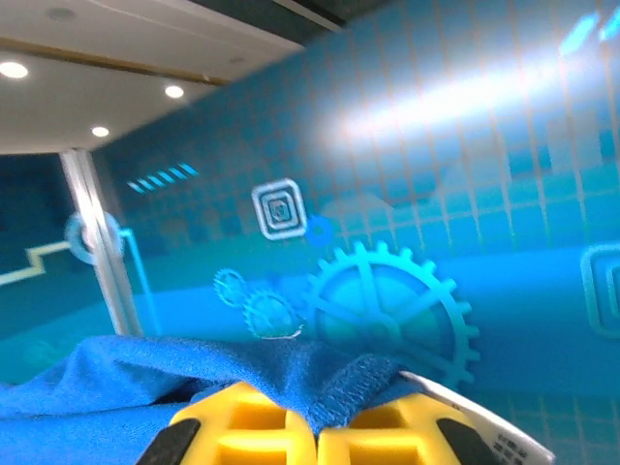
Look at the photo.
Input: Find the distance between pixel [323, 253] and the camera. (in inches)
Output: Close to 23.9 inches.
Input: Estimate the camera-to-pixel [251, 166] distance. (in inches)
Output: Estimated at 25.0 inches.
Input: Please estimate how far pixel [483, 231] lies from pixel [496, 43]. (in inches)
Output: Best guess: 8.7 inches.
